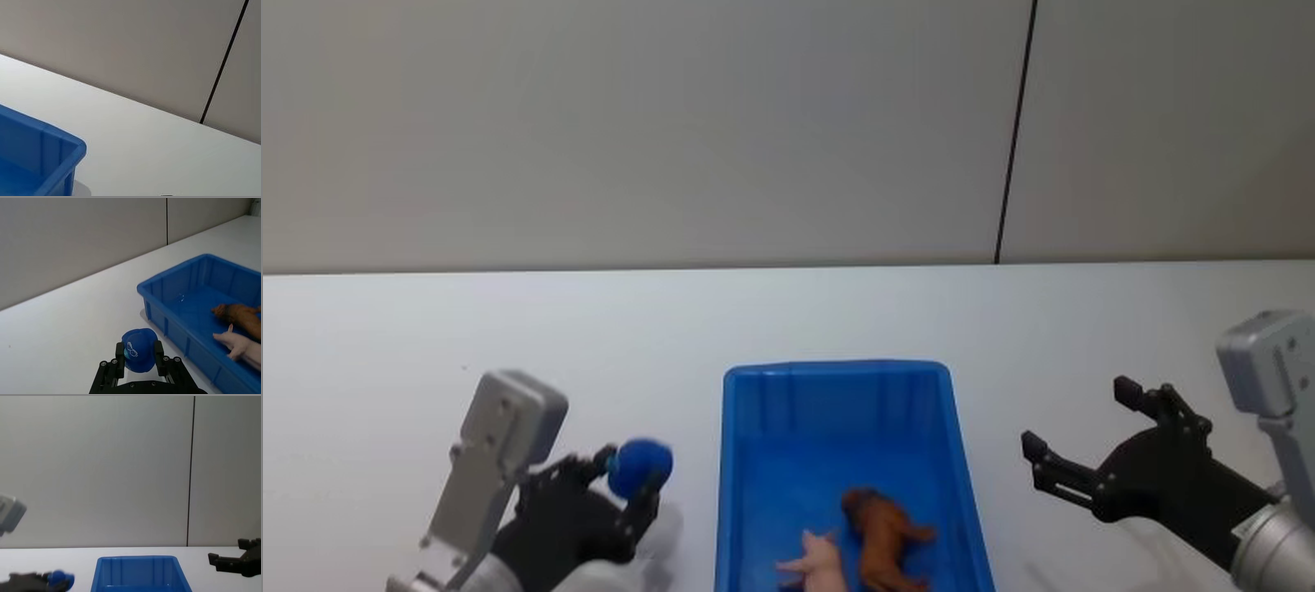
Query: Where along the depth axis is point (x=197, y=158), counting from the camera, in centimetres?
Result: That's 43.6 centimetres.
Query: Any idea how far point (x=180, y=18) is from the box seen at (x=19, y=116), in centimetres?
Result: About 25.7 centimetres apart.
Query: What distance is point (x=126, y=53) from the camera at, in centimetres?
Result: Point (x=126, y=53) sits about 51.4 centimetres away.
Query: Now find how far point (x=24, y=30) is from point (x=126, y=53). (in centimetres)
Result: About 19.9 centimetres.
